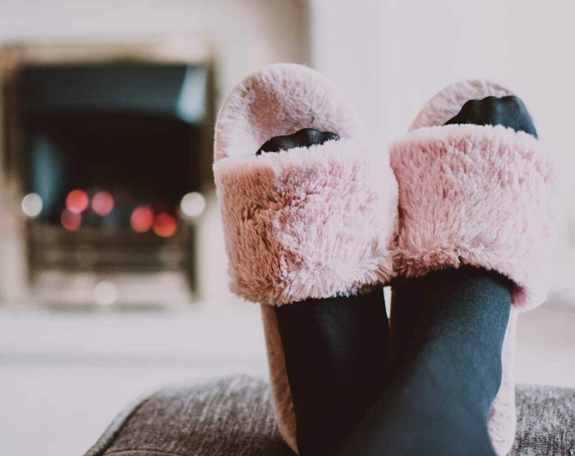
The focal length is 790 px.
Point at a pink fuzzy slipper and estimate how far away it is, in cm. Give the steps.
Pixel: (300, 205)
Opposite edges: (291, 67), (293, 448)
Apparent size = √((293 - 291)² + (448 - 67)²) = 381 px
True size ≈ 23.5 cm
Depth = focal length · true size / apparent size = 790 · 23.5 / 381 = 48.7 cm
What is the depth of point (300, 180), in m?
0.473
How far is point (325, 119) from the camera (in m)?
0.534
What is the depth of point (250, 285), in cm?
48.3
